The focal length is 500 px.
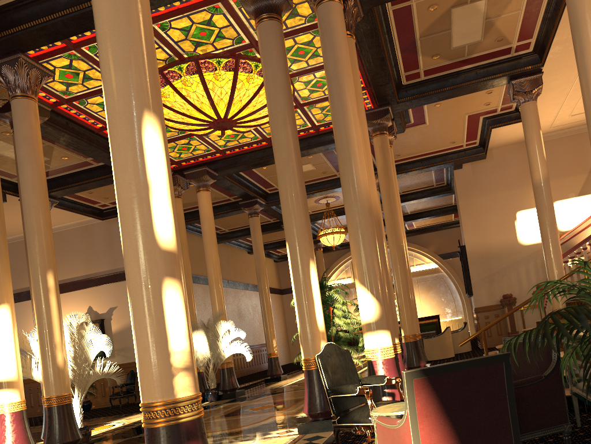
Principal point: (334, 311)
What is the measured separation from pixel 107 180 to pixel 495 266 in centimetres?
1160

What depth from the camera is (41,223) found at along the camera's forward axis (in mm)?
7345

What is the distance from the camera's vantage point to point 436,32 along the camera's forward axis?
8.93 m

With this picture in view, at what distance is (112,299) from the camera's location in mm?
16602

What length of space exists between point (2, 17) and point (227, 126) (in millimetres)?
3948

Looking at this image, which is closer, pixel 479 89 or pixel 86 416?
pixel 479 89

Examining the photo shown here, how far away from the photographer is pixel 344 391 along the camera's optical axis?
446 centimetres

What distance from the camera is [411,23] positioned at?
857 centimetres

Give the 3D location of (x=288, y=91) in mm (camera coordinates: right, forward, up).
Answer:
(-641, 6537, 2860)

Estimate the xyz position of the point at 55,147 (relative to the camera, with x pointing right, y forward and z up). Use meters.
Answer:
(-6.21, 11.07, 3.61)

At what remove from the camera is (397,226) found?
429 inches

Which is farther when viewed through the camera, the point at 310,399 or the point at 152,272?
the point at 310,399

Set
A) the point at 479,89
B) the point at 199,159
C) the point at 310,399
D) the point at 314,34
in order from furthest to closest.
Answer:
1. the point at 199,159
2. the point at 479,89
3. the point at 314,34
4. the point at 310,399

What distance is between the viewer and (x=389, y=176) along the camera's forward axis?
35.9 feet

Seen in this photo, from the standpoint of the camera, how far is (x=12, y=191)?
12.6 meters

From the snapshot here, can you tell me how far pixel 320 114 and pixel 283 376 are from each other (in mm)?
8075

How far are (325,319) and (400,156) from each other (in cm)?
973

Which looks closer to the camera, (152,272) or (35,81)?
(152,272)

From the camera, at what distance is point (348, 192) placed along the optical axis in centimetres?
625

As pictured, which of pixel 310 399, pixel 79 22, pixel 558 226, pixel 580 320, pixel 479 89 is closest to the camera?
pixel 580 320

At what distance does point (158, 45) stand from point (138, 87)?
5.98m

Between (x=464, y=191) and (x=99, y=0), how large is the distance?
14557 mm

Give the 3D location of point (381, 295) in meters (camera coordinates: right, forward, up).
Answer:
(0.57, 6.19, 0.20)
